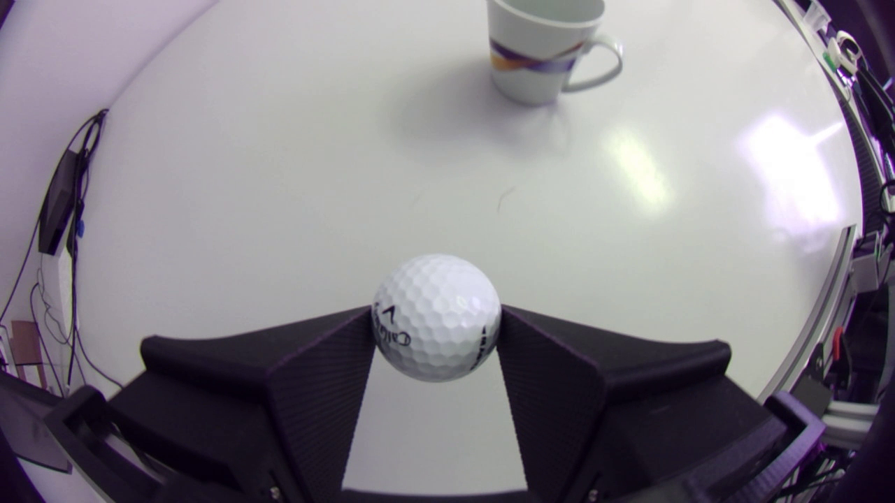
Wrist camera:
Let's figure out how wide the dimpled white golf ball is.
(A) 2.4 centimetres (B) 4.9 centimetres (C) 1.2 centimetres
B
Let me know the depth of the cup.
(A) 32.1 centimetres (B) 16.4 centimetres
B
